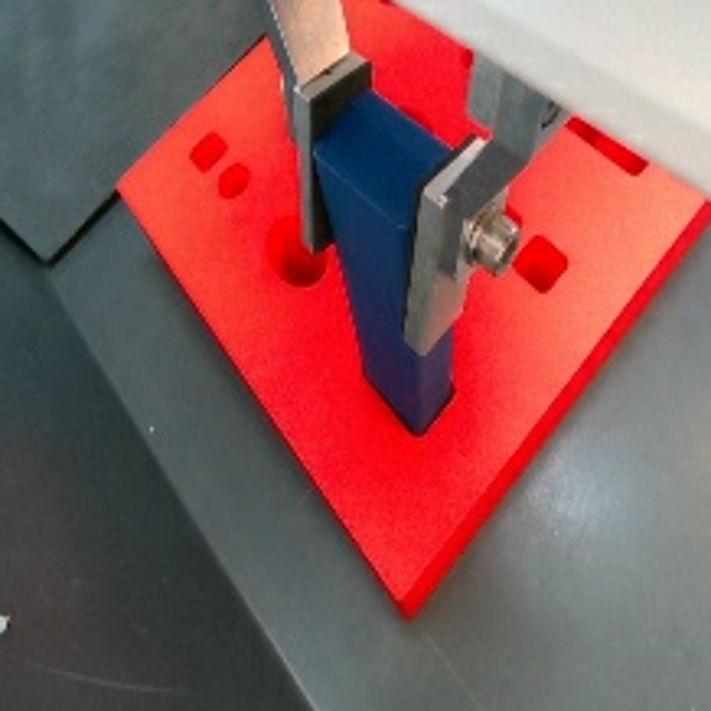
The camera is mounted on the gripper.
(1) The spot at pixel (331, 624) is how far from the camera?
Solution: Approx. 23.0 cm
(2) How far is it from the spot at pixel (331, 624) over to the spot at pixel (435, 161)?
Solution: Approx. 16.7 cm
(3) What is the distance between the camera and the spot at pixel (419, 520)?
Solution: Approx. 19.3 cm
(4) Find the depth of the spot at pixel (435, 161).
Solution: Approx. 12.8 cm
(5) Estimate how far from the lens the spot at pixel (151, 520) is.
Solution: Approx. 23.2 cm
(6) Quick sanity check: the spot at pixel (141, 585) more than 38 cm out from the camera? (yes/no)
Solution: No
